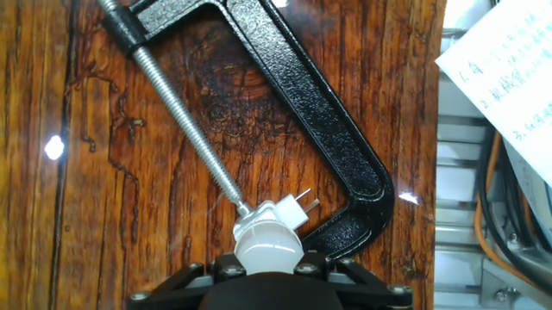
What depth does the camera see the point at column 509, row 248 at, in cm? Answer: Close to 32.8 centimetres.
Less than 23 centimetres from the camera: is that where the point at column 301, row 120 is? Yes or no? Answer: No.
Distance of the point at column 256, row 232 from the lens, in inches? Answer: Roughly 10.1 inches.
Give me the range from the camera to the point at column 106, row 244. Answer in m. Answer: I'd say 0.365 metres.
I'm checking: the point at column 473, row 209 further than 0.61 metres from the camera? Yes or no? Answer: No.
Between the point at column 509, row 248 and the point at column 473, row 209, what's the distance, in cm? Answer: Around 5.1 centimetres.
